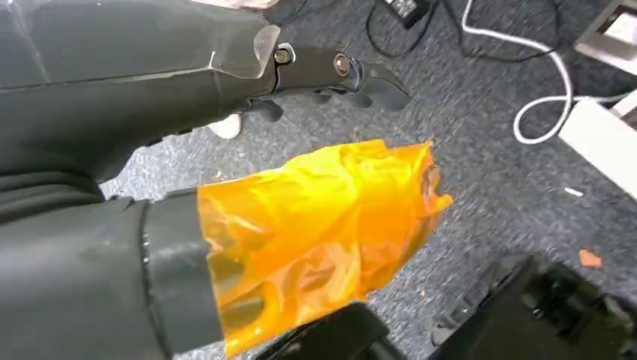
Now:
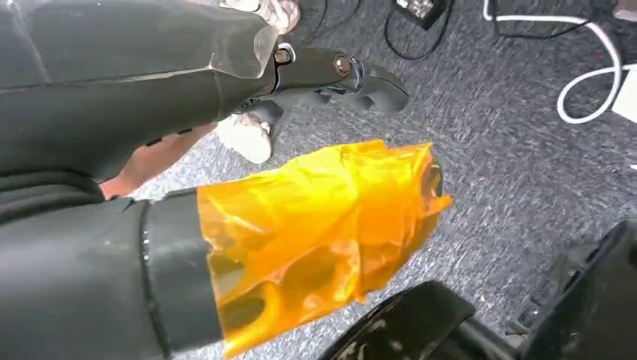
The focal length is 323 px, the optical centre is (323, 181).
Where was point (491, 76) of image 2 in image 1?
[460, 86]
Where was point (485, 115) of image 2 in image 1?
[449, 123]
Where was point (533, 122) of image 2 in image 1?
[491, 136]
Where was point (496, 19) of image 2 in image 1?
[472, 30]
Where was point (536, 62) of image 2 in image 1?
[502, 79]
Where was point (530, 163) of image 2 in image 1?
[482, 174]
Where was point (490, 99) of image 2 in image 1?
[456, 108]
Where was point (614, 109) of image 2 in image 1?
[560, 135]
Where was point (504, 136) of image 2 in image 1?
[463, 145]
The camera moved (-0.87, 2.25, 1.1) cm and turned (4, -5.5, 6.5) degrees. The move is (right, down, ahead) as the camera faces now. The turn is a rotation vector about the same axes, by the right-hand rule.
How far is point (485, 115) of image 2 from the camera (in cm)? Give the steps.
In image 1: (449, 123)
Lens distortion: small
With the camera's turn undone = (449, 123) rotated by (-4, 5.5, -6.5) degrees = (478, 128)
Shift in y = 128 - 115 = 13 px
Pixels from centre = 128 - 181 = -53 px
Depth = (focal length * move down - pixels from centre * move ahead) / shift = (323 * 2.25 - (-53) * 1.1) / 13 = (726.75 - (-58.3)) / 13 = 785.05 / 13 = 60.4 cm
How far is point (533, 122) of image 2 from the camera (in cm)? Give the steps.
In image 1: (491, 136)
Lens distortion: small
With the camera's turn undone = (491, 136) rotated by (-4, 5.5, -6.5) degrees = (525, 136)
Shift in y = 136 - 122 = 14 px
Pixels from centre = 136 - 181 = -45 px
Depth = (focal length * move down - pixels from centre * move ahead) / shift = (323 * 2.25 - (-45) * 1.1) / 14 = (726.75 - (-49.5)) / 14 = 776.25 / 14 = 55.4 cm
